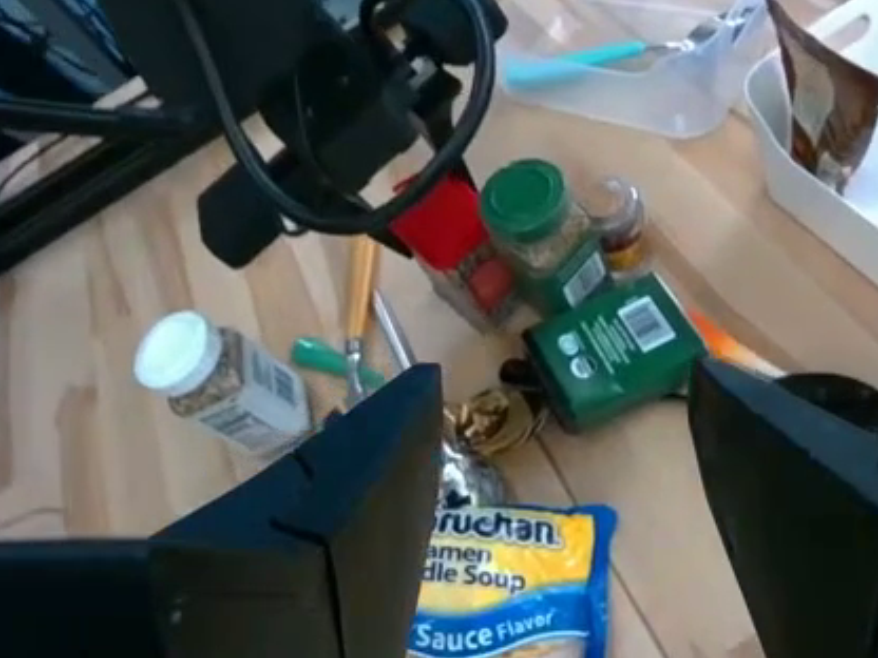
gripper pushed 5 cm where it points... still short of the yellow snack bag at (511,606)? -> yes
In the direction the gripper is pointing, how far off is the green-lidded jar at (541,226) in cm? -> The green-lidded jar at (541,226) is 21.8 cm ahead.
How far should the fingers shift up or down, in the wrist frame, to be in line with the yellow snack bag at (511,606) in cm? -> 18.1 cm down relative to the gripper axis.
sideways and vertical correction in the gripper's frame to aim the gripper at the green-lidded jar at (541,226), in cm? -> It's 0.1 cm right and 3.4 cm down.
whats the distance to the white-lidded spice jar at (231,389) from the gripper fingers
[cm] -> It's 30.6 cm.
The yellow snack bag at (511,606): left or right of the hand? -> Left, as far as I can tell.
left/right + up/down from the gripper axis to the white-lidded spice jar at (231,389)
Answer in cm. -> Move 16.3 cm left and 12.6 cm down.
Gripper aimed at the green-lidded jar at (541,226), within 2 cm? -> no
